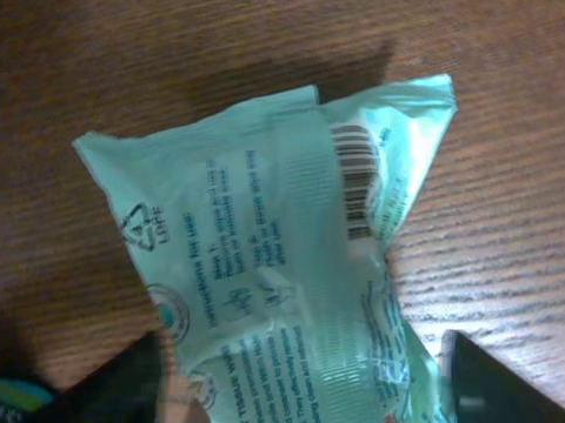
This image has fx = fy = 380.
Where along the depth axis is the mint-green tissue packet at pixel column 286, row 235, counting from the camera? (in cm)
Depth: 7.8 centimeters.
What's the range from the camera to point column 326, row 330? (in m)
0.082 meters from the camera.
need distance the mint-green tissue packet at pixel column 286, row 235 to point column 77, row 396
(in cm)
Just about 4.5 centimeters.
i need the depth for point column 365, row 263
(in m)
I'd estimate 0.083 meters.
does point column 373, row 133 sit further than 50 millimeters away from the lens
Yes.
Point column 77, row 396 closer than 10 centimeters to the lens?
Yes.
